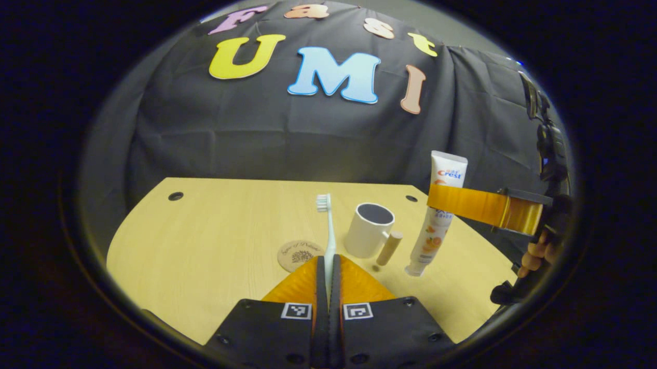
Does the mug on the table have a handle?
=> Yes, it does.
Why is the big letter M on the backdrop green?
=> The big letter M is actually blue, not green.
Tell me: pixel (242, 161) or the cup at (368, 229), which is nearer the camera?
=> the cup at (368, 229)
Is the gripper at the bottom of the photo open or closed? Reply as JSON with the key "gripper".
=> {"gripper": "closed"}
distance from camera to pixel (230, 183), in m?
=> 0.546 m
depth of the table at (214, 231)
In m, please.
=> 0.296 m
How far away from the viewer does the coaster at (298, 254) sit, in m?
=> 0.294 m
